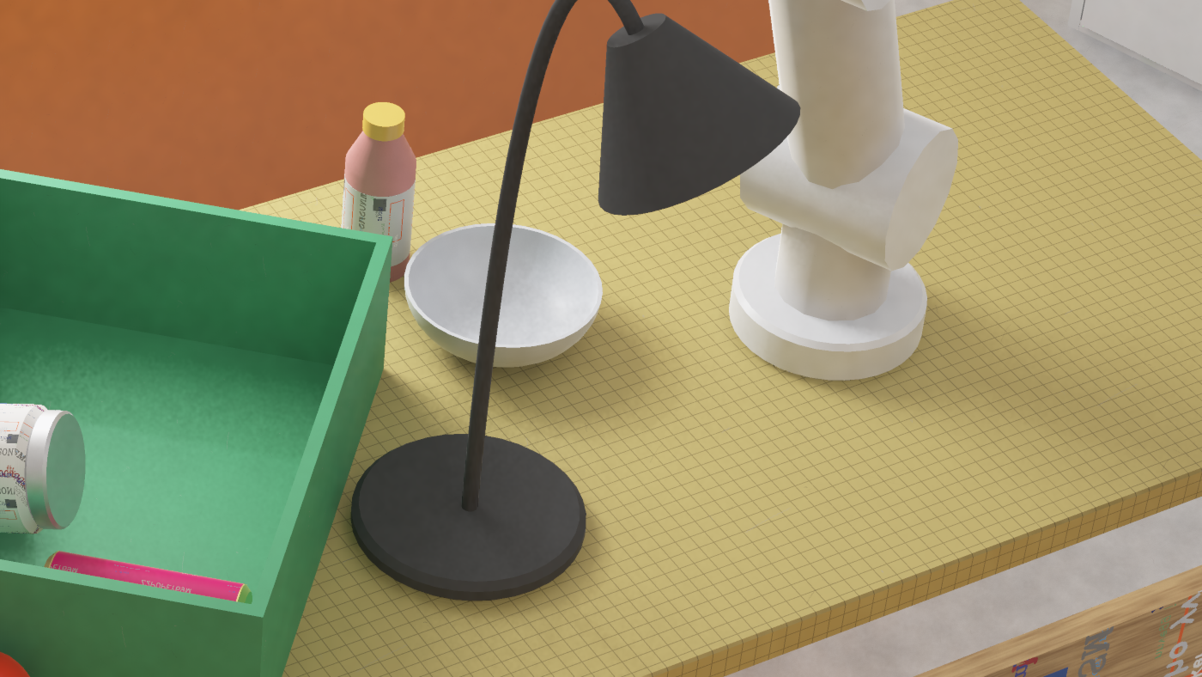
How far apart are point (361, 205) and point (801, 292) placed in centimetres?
32.6

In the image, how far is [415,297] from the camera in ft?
9.499

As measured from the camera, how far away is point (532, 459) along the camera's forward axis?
9.122ft

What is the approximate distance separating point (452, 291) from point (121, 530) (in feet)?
1.149

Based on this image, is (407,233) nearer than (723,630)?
No

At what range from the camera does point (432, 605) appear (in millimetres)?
2683

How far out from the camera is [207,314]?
2854mm

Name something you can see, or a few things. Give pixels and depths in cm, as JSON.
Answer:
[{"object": "jar", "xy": [39, 468], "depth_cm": 257.3}]

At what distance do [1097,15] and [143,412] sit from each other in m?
2.101

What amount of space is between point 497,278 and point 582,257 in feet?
1.051

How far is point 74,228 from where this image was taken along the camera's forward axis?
2.825 metres

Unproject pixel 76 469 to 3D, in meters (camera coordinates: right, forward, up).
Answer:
(-0.345, 2.630, -0.086)

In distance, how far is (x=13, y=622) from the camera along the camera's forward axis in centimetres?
252.4

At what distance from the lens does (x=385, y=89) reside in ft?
11.121

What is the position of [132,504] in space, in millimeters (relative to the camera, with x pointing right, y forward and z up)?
(-320, 2730, -114)

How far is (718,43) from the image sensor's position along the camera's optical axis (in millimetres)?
3581

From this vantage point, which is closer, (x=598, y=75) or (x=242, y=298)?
(x=242, y=298)

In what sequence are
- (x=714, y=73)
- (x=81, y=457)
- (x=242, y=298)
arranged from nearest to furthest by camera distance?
(x=714, y=73) < (x=81, y=457) < (x=242, y=298)
